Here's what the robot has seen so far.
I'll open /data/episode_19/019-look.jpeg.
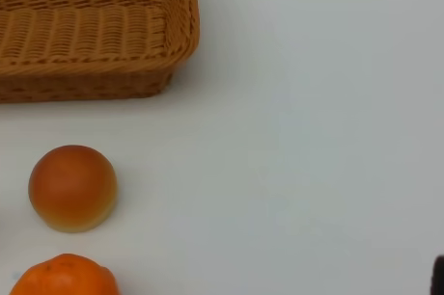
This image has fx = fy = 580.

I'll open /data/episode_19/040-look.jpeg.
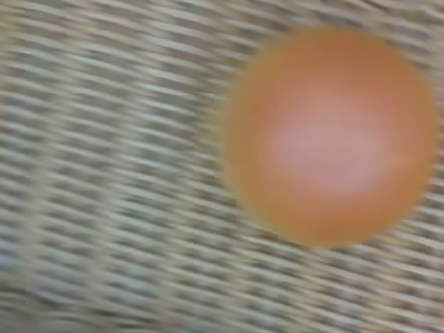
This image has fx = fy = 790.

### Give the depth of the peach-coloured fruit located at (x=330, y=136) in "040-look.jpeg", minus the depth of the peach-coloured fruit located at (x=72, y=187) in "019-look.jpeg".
-0.187 m

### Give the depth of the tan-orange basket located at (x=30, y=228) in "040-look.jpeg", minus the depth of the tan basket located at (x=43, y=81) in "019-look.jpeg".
-0.236 m

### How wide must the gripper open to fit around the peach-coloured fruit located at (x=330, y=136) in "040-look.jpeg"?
0.066 m

